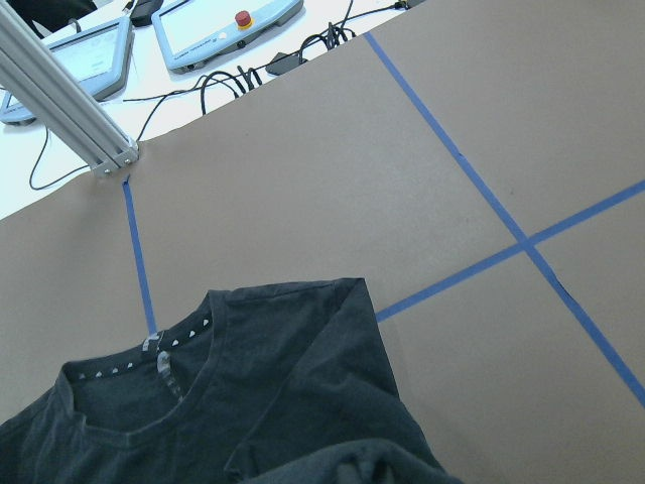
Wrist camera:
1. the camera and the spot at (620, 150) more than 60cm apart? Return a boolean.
False
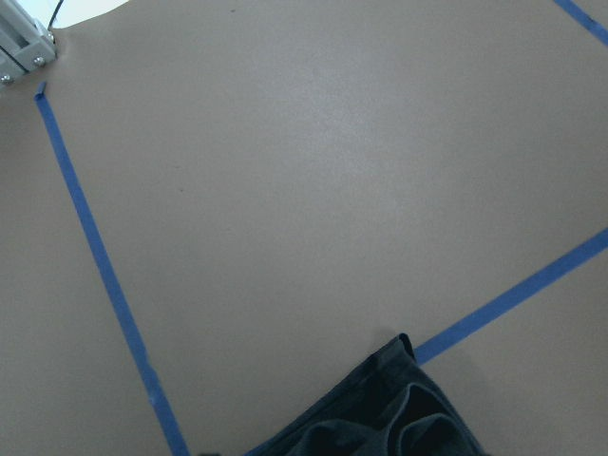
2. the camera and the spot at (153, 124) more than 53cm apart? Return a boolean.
False
